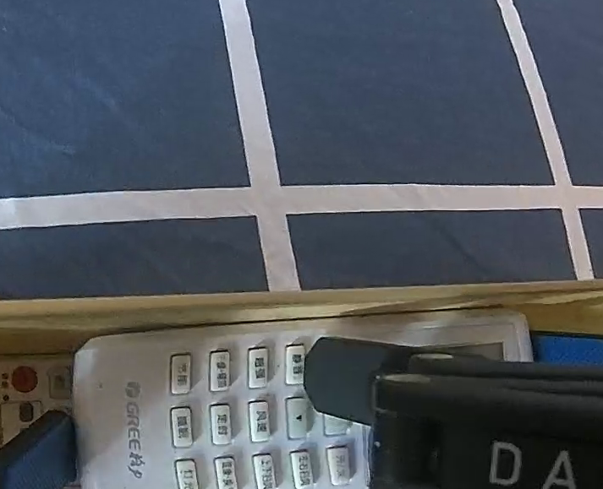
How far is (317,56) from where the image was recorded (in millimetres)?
277

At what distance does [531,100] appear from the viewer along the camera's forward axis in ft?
1.03

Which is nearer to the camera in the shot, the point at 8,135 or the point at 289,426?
the point at 289,426

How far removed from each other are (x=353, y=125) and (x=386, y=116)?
0.02 meters

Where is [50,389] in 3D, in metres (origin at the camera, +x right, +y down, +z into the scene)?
(-0.079, 0.046, 0.184)

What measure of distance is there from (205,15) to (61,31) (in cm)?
6.4

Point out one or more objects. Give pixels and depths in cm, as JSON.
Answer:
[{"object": "remote", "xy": [231, 431], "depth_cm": 14.0}]

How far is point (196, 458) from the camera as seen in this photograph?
13.7 centimetres

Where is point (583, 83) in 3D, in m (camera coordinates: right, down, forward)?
(0.165, -0.093, 0.331)

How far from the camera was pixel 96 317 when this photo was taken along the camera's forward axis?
0.12 meters

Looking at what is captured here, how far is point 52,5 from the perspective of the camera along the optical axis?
0.797 feet

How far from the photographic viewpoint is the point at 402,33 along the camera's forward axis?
0.970 feet

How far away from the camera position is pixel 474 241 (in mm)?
279

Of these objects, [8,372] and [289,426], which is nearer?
[289,426]

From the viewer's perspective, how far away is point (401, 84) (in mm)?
287

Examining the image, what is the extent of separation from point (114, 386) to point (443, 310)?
0.08m

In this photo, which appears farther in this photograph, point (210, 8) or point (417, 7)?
point (417, 7)

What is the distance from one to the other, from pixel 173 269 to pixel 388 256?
9.0 centimetres
